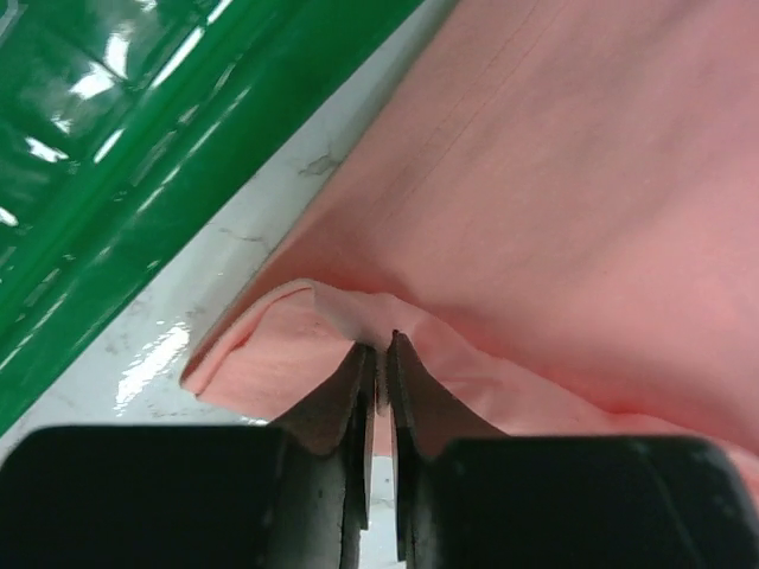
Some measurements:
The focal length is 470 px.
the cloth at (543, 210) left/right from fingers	Right: 57mm
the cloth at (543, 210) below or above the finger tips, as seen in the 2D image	Above
